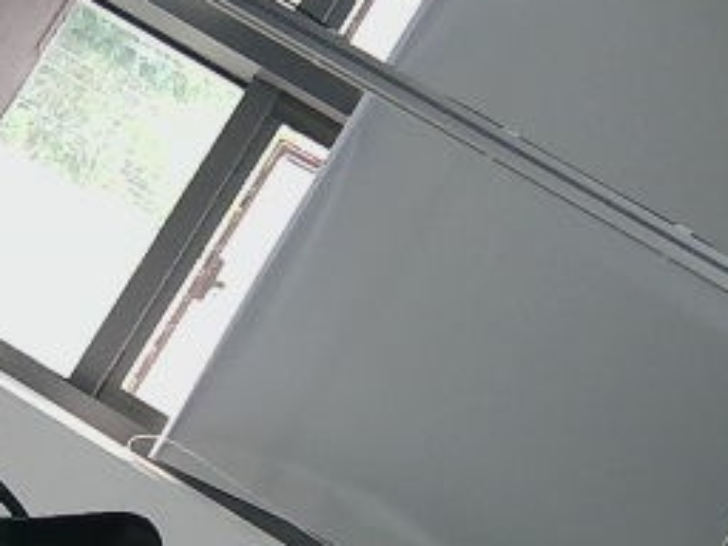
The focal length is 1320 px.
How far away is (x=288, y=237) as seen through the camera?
2.658m

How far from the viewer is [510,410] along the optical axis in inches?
104.10

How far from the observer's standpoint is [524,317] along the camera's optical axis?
8.787 ft

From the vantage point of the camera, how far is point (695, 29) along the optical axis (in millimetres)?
2889

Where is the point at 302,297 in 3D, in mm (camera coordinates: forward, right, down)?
(2643, -122, 48)

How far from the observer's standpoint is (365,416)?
2.614 meters

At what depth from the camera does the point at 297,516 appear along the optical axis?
8.422 feet

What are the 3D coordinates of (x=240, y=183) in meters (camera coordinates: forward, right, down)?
(2.875, -0.268, -0.194)

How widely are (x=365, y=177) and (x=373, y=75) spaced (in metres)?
1.232

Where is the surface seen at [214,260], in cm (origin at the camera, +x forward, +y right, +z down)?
(287.2, -32.4, -2.9)

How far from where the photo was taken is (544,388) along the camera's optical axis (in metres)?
2.658

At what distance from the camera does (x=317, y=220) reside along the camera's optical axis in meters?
2.670

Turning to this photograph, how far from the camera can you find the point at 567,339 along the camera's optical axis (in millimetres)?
2679
